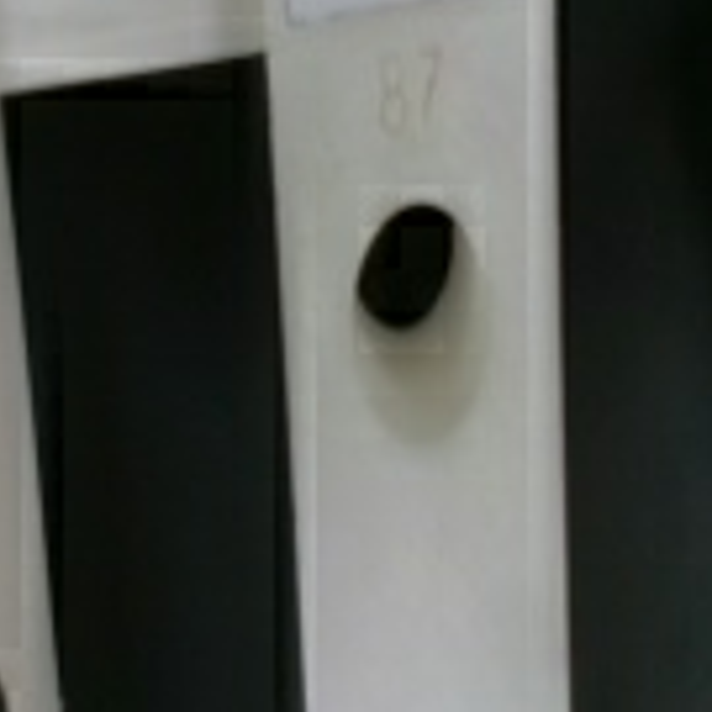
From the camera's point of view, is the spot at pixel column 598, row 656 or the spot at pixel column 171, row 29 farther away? The spot at pixel column 598, row 656
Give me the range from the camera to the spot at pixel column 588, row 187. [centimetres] 12.0 cm
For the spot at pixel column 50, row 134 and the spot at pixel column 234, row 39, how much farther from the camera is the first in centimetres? 2.1 cm
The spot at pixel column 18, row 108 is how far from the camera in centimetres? 11.5 cm
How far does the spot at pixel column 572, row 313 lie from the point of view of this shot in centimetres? 12.2 cm
